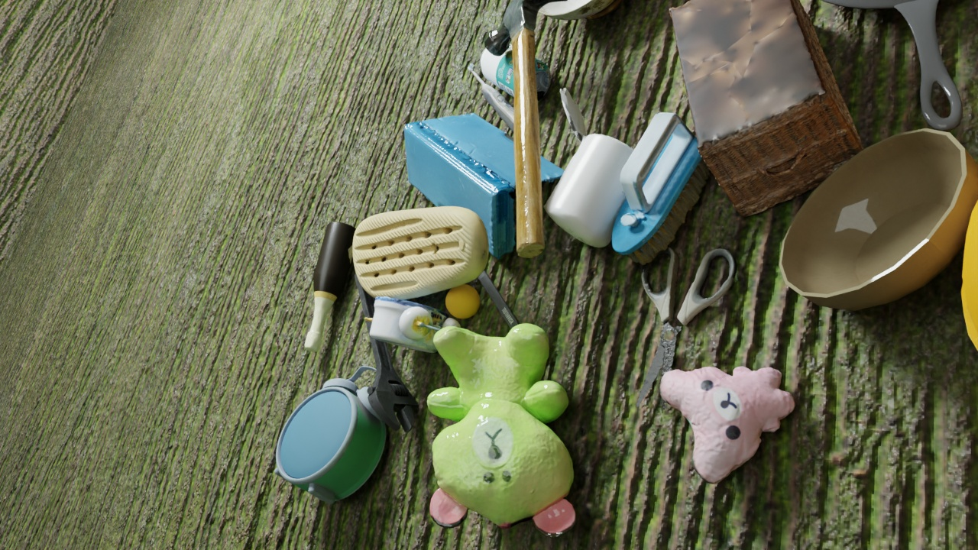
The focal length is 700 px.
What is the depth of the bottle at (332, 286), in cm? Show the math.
Edges: (344, 222), (312, 352)
Actual span across the line of sight ≈ 18.6 cm
Span in the image = √((344 - 312)² + (352 - 222)²) = 134 px
Depth = focal length · actual span / span in the image = 700 · 18.6 / 134 = 97.2 cm
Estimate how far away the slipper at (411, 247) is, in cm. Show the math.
Edges: (352, 260), (488, 244)
Actual span across the line of sight ≈ 16.6 cm
Span in the image = √((488 - 352)² + (260 - 244)²) = 137 px
Depth = focal length · actual span / span in the image = 700 · 16.6 / 137 = 84.8 cm
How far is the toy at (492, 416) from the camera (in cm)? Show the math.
Edges: (511, 328), (511, 525)
Actual span across the line of sight ≈ 19.1 cm
Span in the image = 525 - 328 = 197 px
Depth = focal length · actual span / span in the image = 700 · 19.1 / 197 = 67.9 cm
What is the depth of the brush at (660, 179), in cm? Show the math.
Edges: (690, 131), (617, 253)
Actual span across the line of sight ≈ 13.7 cm
Span in the image = √((690 - 617)² + (253 - 131)²) = 142 px
Depth = focal length · actual span / span in the image = 700 · 13.7 / 142 = 67.5 cm
